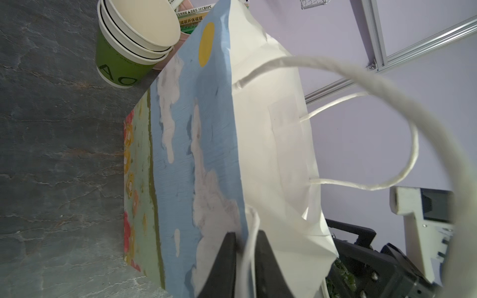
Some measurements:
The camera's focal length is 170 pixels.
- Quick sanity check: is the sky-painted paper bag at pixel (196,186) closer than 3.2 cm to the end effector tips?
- no
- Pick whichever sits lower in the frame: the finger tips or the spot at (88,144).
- the finger tips
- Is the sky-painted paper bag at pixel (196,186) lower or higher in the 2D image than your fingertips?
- higher
